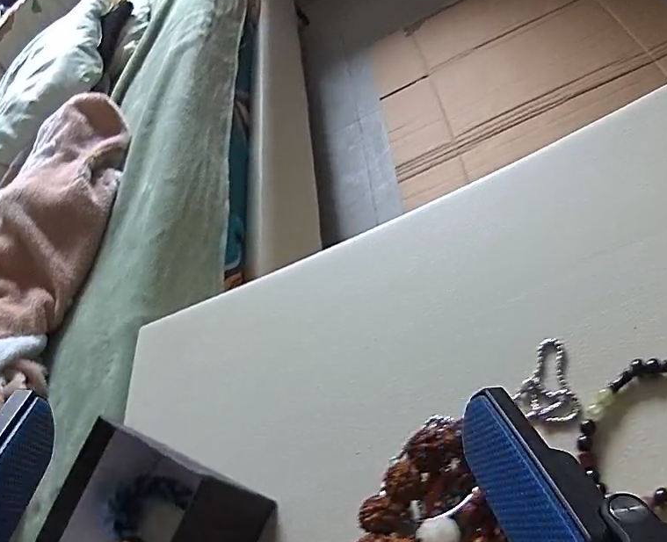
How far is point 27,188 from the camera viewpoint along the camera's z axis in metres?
0.547

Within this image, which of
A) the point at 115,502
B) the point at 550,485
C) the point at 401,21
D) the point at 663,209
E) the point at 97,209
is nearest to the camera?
the point at 550,485

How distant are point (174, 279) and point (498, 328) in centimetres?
33.4

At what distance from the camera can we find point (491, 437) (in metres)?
0.103

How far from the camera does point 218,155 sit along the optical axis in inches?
26.66

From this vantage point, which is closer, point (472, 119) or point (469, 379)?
point (469, 379)

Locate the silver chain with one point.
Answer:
(551, 390)

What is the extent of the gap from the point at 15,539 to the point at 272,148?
26.35 inches

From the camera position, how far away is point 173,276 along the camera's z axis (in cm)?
50.2

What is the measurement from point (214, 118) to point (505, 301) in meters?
0.569

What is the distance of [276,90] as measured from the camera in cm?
98.0

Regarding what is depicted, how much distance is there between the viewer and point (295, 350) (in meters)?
0.327

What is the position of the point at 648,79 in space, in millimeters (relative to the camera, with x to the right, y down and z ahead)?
(565, -321, 793)

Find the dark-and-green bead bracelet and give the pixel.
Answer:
(652, 434)

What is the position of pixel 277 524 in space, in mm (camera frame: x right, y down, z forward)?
(-26, 136, 266)

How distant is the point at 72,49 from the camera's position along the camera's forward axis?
0.784 m

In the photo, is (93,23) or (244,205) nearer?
(244,205)

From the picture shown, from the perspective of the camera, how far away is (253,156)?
0.805 metres

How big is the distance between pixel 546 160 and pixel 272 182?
1.801ft
